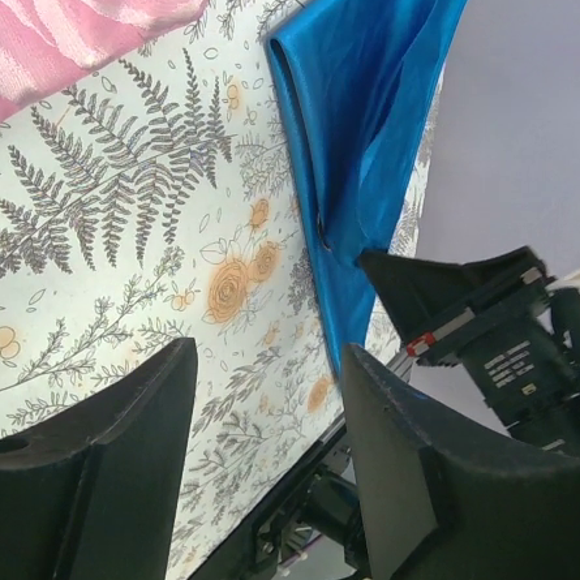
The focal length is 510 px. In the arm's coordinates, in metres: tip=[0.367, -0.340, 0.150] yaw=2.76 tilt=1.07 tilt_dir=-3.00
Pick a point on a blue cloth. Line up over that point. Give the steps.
Blue cloth: at (357, 58)
Spot straight below the gripper: (14, 265)
Error right in the image ~ 0.277 m
Error up in the image ~ 0.080 m
Image right, in the arm's axes = (cos(yaw), sin(yaw)) = (cos(2.76), sin(2.76)) = (-0.928, 0.372)
Image up, in the arm's axes = (-sin(yaw), cos(yaw)) = (-0.372, -0.928)
Move = error right * image right + error up * image up = 0.277 * (-0.928, 0.372) + 0.080 * (-0.372, -0.928) = (-0.287, 0.029) m
New position = tip + move = (0.367, -0.340) + (-0.287, 0.029) = (0.080, -0.311) m
Distance to move = sqrt((-0.287)**2 + 0.029**2) = 0.288 m
Lined up before moving (within 0.02 m)? 0.288 >= 0.02, so no
